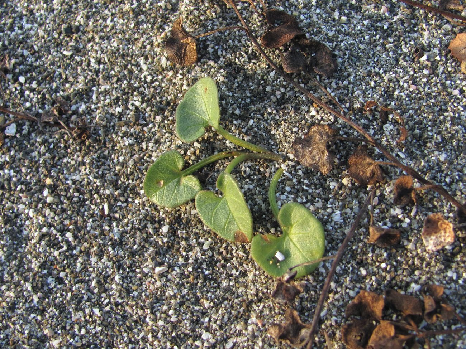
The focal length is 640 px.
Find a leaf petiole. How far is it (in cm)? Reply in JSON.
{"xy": [251, 156], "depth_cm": 26.6}
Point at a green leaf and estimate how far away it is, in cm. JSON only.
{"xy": [290, 242], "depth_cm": 24.9}
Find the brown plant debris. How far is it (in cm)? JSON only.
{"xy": [315, 148], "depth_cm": 25.9}
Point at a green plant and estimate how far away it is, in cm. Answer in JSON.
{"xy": [233, 199], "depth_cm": 25.1}
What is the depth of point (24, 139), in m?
0.287
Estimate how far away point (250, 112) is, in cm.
27.5
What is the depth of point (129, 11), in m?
0.297
